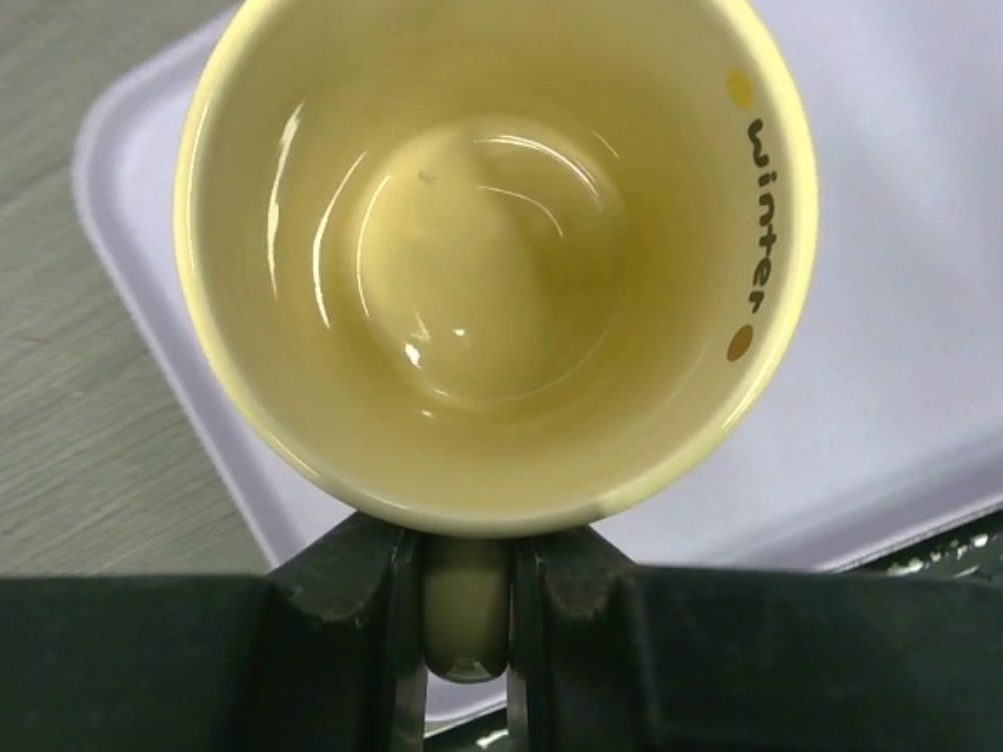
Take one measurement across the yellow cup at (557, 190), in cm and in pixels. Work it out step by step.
True size ≈ 8.1 cm
Edge pixels: (249, 421), (766, 34)
Apparent size = √((766 − 249)² + (421 − 34)²) = 646 px
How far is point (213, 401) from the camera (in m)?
0.219
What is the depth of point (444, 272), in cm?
14.3
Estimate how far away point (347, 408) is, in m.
0.115
